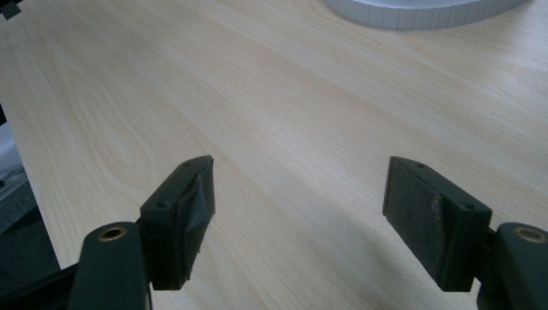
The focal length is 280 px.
Which is closer to where the photo was taken from, point [136, 127] or point [352, 137]?
point [352, 137]
In terms of depth, which comes first from the camera: point [147, 116] or point [124, 195]?
point [124, 195]
Estimate, in the real 3D scene, the distance from point [14, 60] to point [124, 195]. Give it in cm. Just the number.
24.6
Report the depth value at point [477, 18]. Give it in cm. Just the number.
18.0
distance point [352, 137] and point [147, 116]
Give it in cm. Just the number.
14.4
I want to know how far point [465, 225] is from the camera. Give it in cm. Just the number.
6.7
